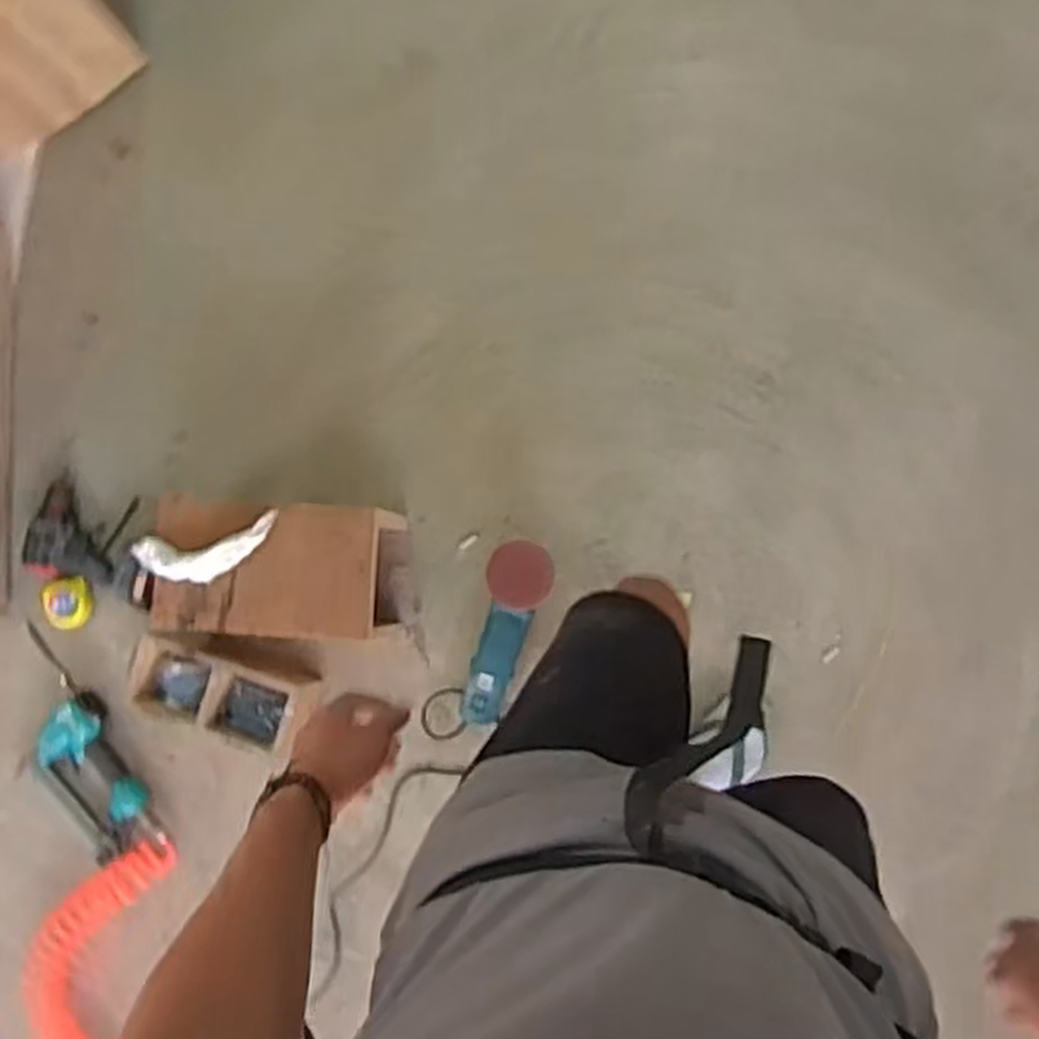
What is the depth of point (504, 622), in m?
1.435
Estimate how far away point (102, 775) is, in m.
1.589
